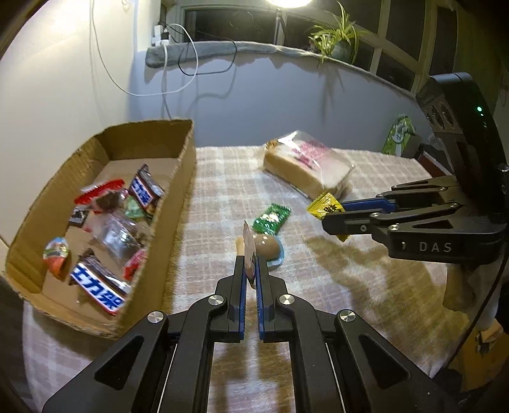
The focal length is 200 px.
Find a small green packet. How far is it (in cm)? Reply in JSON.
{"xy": [269, 222], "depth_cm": 19.8}
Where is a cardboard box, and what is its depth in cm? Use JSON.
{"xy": [163, 145], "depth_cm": 25.8}
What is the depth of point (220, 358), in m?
0.11
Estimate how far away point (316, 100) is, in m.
0.64
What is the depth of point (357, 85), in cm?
59.6
